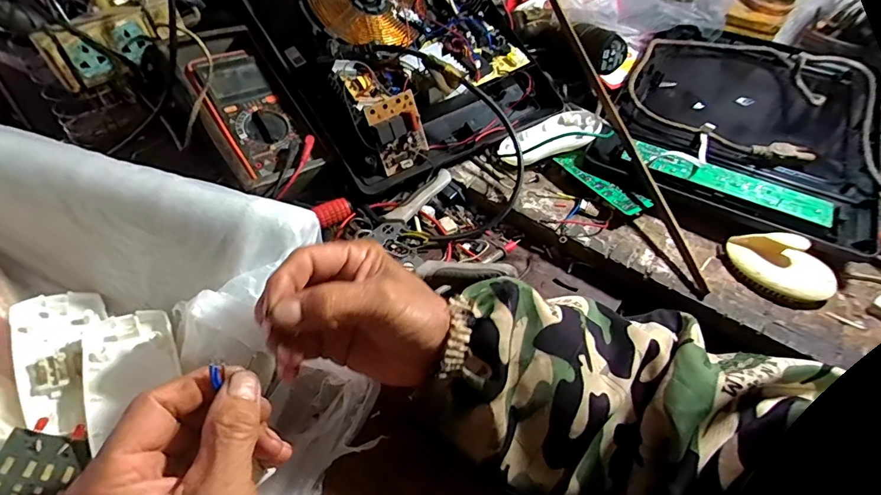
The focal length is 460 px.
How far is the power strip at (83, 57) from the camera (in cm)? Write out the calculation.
Edge pixels: (33, 45), (166, 1)
Physical span across the line of sight ≈ 14.2 cm
Apparent span = sqrt((166 - 33)^2 + (45 - 1)^2) = 140 px
Depth = focal length * physical span / apparent span = 460 * 14.2 / 140 = 46.7 cm
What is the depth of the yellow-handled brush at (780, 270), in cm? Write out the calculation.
Edge pixels: (722, 248), (838, 286)
Physical span across the line of sight ≈ 11.5 cm
Apparent span = sqrt((838 - 722)^2 + (286 - 248)^2) = 122 px
Depth = focal length * physical span / apparent span = 460 * 11.5 / 122 = 43.4 cm
